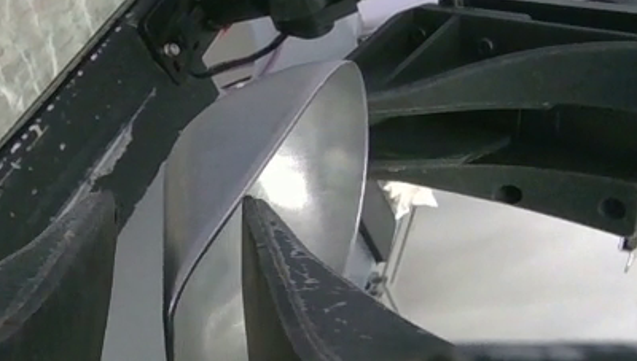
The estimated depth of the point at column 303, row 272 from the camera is 0.100 m.
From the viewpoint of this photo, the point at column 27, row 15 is 0.456 m away.
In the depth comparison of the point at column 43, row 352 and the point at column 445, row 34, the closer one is the point at column 43, row 352.
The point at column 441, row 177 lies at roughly 0.256 m from the camera.
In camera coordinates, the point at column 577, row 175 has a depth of 0.246 m.
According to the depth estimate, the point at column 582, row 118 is 0.253 m from the camera.
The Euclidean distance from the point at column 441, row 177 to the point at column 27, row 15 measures 0.338 m.
